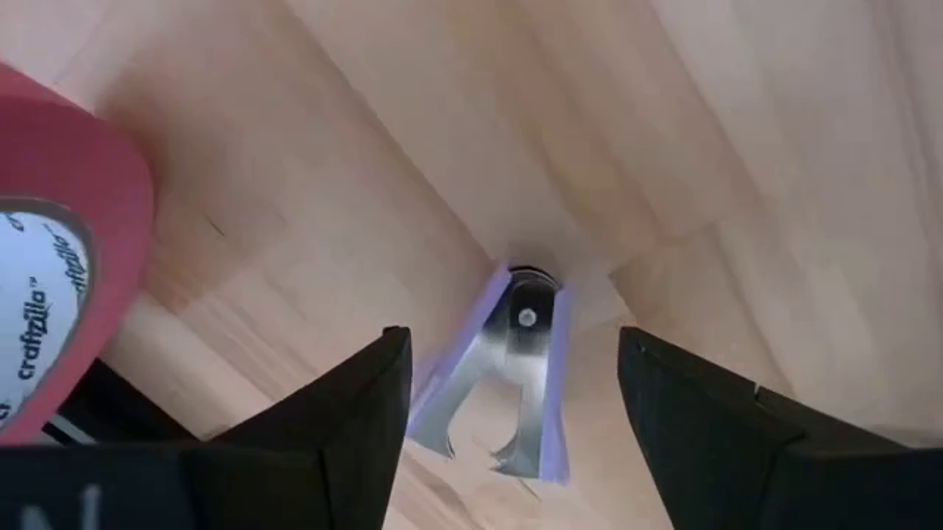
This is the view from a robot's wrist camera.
Q1. Depth estimate for the purple staple remover at <512, 340>, please.
[a] 61 millimetres [b] 112 millimetres [c] 33 millimetres
A1. b

